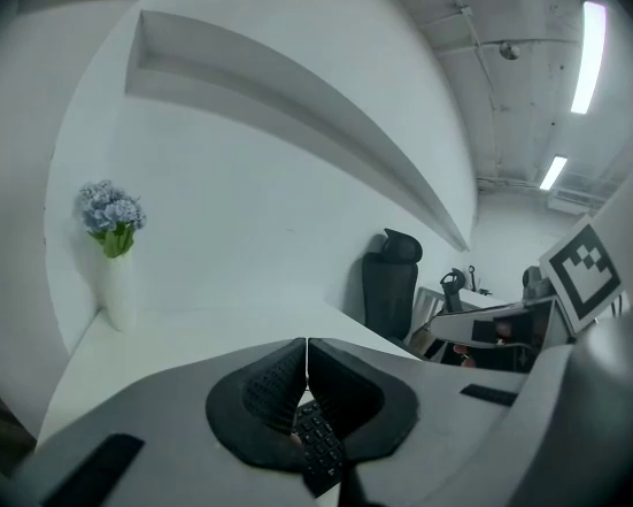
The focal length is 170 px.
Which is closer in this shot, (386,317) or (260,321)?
(260,321)

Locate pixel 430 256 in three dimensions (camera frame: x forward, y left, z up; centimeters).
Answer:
(165.5, -119.5, -3.7)

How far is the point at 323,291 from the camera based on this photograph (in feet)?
2.46

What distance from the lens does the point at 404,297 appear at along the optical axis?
956mm

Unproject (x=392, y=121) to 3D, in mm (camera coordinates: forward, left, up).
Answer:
(565, -309, 525)

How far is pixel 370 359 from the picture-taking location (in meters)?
0.08

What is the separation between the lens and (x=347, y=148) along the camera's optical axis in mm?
662

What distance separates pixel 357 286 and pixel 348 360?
0.86 meters

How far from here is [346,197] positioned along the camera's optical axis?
71.4 centimetres

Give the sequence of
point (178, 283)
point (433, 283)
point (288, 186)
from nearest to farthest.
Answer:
point (178, 283) < point (288, 186) < point (433, 283)

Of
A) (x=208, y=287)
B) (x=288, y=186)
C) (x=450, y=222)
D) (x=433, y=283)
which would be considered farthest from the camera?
(x=433, y=283)

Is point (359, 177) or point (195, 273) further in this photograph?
point (359, 177)

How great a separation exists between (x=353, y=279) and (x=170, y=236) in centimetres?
77.8

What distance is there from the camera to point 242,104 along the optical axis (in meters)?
0.38

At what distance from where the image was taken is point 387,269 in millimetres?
865

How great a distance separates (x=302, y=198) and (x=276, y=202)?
0.337 feet

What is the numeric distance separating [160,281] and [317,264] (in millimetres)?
539

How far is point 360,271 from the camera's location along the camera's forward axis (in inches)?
35.11

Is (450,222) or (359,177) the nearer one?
(359,177)

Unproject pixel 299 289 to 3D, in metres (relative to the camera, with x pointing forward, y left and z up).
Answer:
(0.665, 0.067, -0.140)

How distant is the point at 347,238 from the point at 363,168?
337 millimetres

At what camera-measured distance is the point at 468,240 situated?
8.910 ft

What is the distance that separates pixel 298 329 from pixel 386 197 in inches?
31.97
